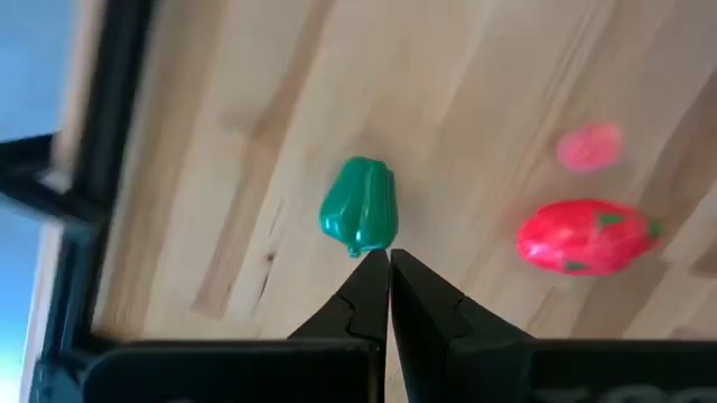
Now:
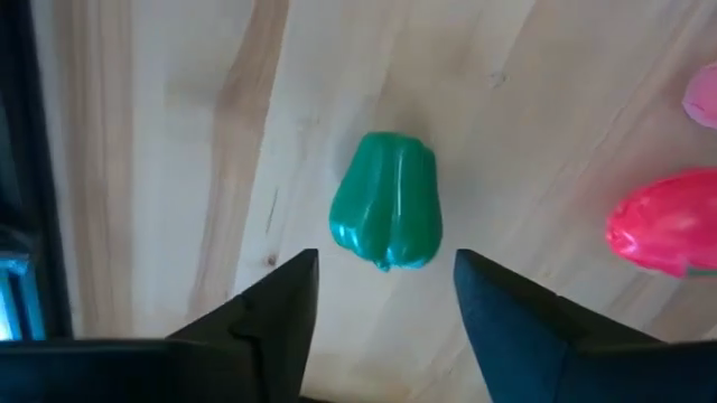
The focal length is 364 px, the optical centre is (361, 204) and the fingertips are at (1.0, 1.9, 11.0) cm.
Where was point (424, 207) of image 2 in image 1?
[384, 208]
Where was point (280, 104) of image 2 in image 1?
[293, 139]
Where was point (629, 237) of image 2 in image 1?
[530, 245]
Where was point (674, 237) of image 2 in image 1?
[559, 244]
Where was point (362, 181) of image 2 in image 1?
[343, 188]
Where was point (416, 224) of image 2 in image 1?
[377, 220]
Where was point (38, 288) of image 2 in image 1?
[87, 260]
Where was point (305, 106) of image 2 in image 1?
[311, 140]
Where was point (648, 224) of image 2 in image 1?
[541, 235]
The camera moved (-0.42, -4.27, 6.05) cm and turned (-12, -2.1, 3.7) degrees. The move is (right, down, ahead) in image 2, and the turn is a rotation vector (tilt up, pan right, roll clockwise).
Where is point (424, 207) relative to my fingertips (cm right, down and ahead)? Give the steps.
Match in image 1: (384, 208)
Lens distortion: small
With the camera's turn undone = (384, 208) rotated by (12, 2.1, -3.7) degrees = (396, 129)
Disparity in y = 129 - 207 = -78 px
Pixels from centre = 129 - 204 = -75 px
Depth = (focal length × move down - pixels from centre × move ahead) / disparity = (364 × (-4.27) - (-75) × 6.05) / (-78) = (-1554.28 - (-453.75)) / (-78) = -1100.53 / (-78) = 14.1 cm
Right of the camera = (x - centre x) × depth / focal length = (424 - 361) × 14.1 / 364 = 2.4 cm
Down from the camera = (y - centre y) × depth / focal length = (207 - 204) × 14.1 / 364 = 0.1 cm
Offset = (right, down, depth) - fingertips = (2.4, 0.1, 14.1) - (1.0, 1.9, 11.0) = (1.4, -1.8, 3.1) cm
Between the fingers? no
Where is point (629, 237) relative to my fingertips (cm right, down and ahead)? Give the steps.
Match in image 1: (530, 245)
Lens distortion: small
With the camera's turn undone = (530, 245) rotated by (12, 2.1, -3.7) degrees = (547, 157)
Disparity in x = 547 - 629 = -82 px
Pixels from centre = 547 - 361 = 186 px
Depth = (focal length × move right - pixels from centre × move ahead) / disparity = (364 × (-0.42) - 186 × 6.05) / (-82) = (-152.88 - 1125.3) / (-82) = -1278.18 / (-82) = 15.6 cm
Right of the camera = (x - centre x) × depth / focal length = (629 - 361) × 15.6 / 364 = 11.5 cm
Down from the camera = (y - centre y) × depth / focal length = (237 - 204) × 15.6 / 364 = 1.4 cm
Offset = (right, down, depth) - fingertips = (11.5, 1.4, 15.6) - (1.0, 1.9, 11.0) = (10.5, -0.5, 4.6) cm
Between the fingers? no
